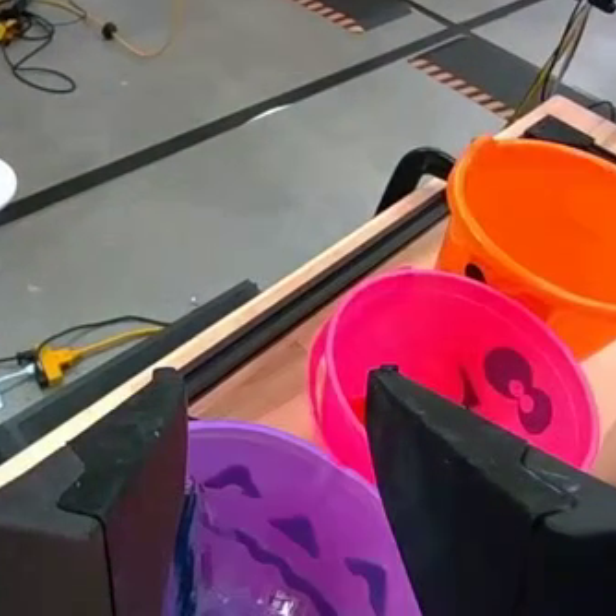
Hand cam up/down from the gripper axis for the purple bucket seen at (275, 524)	down
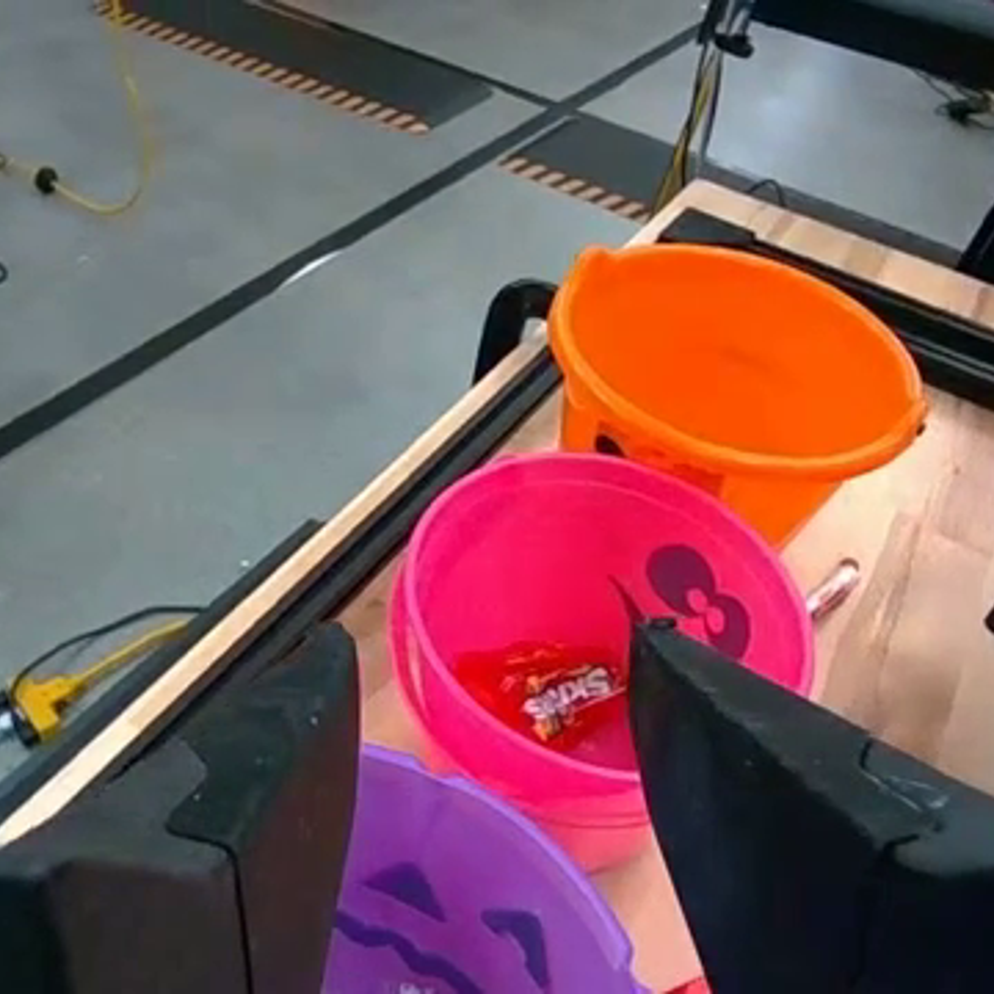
Hand cam up/down from the gripper axis for the red packet seen at (556, 699)	down
